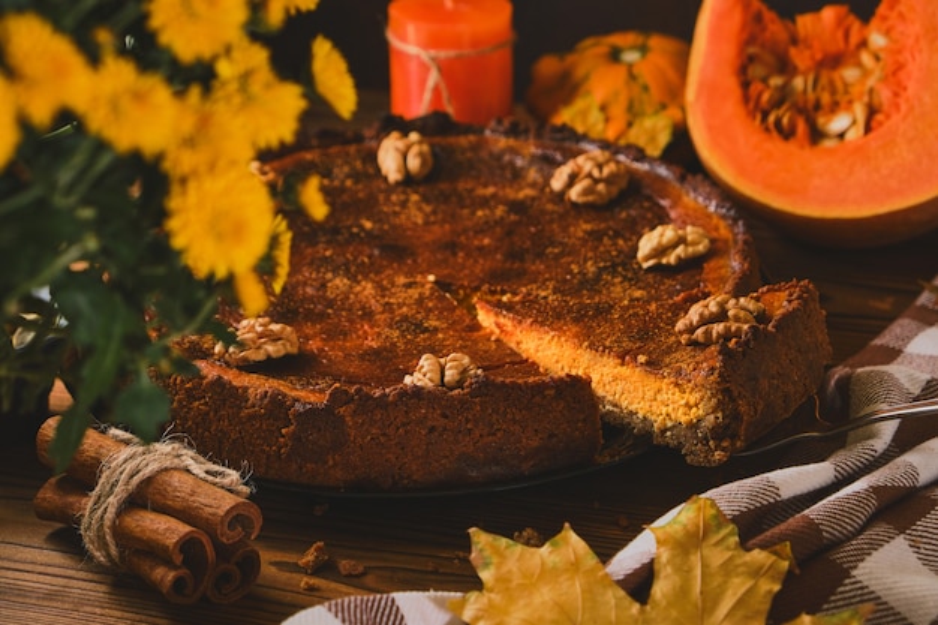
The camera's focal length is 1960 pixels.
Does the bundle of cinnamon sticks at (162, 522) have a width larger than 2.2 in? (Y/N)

N

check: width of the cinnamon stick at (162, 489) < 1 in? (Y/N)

Y

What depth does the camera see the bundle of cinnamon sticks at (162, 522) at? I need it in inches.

Around 25.3 in

